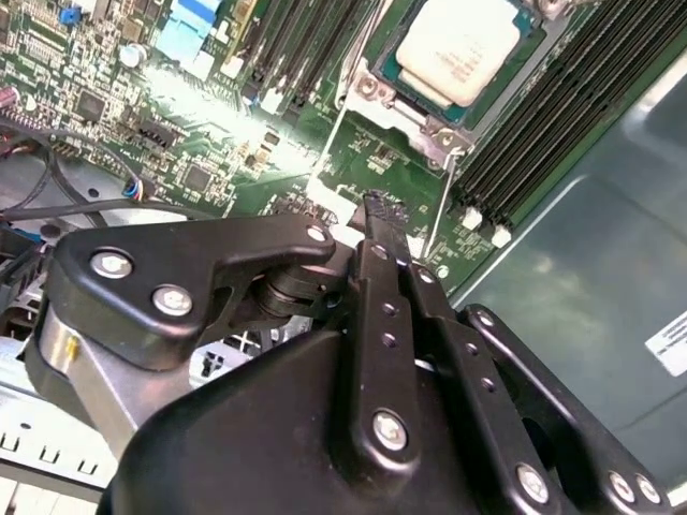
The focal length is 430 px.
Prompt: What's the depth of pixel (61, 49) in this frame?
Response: About 7.5 inches

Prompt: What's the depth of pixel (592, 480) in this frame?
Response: About 3.2 inches

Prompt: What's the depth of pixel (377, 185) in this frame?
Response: About 8.9 inches

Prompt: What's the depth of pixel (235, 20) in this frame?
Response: About 7.2 inches

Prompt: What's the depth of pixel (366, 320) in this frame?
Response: About 3.4 inches

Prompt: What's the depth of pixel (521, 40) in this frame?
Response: About 7.3 inches

